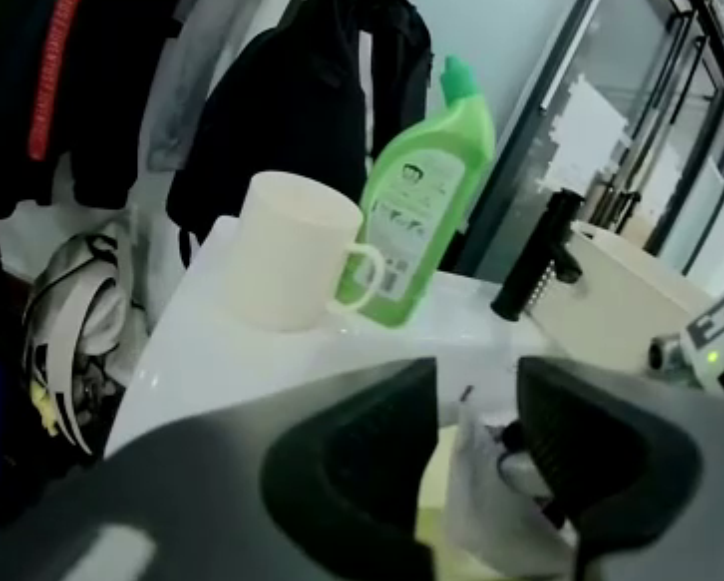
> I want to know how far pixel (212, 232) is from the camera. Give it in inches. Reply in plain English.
Estimated at 11.6 inches.
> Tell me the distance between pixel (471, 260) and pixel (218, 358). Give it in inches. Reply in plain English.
My estimate is 47.8 inches.
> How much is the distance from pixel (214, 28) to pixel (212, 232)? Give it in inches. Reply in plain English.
They're about 10.1 inches apart.
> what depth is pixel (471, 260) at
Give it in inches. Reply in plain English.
It's about 49.8 inches away.
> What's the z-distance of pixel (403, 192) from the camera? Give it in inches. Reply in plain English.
Around 8.9 inches.
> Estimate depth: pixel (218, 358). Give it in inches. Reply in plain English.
Estimated at 8.0 inches.
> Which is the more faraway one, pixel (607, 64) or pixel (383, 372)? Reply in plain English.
I'd go with pixel (607, 64).
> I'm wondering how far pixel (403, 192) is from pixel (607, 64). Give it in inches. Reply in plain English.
It comes to 59.7 inches.
